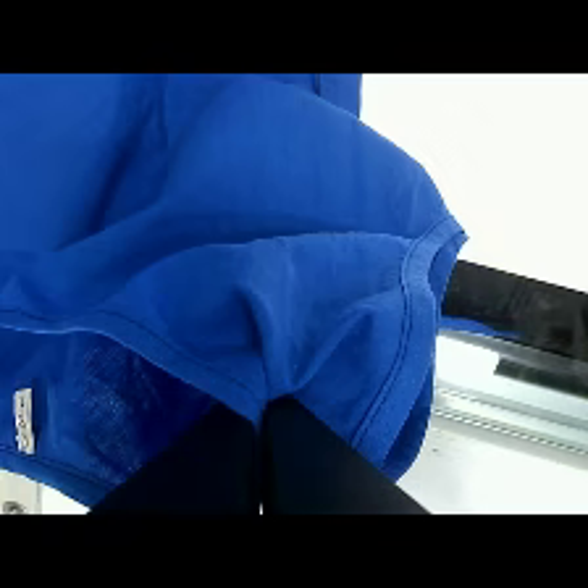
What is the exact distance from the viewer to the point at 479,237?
0.32 meters

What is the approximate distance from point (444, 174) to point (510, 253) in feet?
0.18

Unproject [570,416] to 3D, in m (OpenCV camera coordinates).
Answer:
(0.188, 0.054, 0.359)

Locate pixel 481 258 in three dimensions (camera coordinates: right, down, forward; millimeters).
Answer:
(122, -36, 323)

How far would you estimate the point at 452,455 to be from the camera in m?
0.39

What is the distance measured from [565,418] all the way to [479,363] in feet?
0.20

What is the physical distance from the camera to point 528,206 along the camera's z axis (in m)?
0.30

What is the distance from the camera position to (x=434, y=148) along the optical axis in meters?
0.30

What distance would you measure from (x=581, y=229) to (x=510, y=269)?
3.8cm

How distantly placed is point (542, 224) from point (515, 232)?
0.50 inches

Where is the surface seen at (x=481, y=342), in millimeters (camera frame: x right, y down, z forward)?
(133, 10, 353)

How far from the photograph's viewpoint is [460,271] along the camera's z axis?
33.3cm

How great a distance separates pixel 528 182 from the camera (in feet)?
0.98

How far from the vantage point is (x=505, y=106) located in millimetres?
285

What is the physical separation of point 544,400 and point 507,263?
94mm

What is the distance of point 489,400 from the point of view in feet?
1.21

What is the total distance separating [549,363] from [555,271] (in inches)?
2.36

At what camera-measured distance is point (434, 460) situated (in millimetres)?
394
